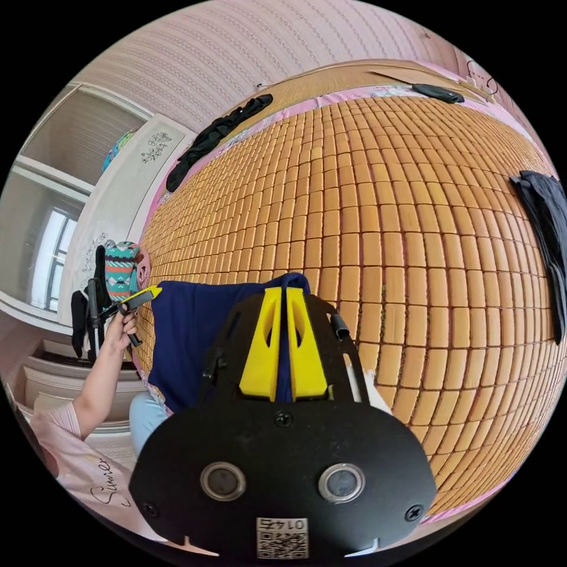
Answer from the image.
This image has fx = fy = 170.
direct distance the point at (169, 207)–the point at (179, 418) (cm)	84.4
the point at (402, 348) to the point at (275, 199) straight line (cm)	26.0
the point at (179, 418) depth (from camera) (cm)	4.0
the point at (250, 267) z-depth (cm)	24.0
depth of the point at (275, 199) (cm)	24.3
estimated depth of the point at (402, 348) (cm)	12.1
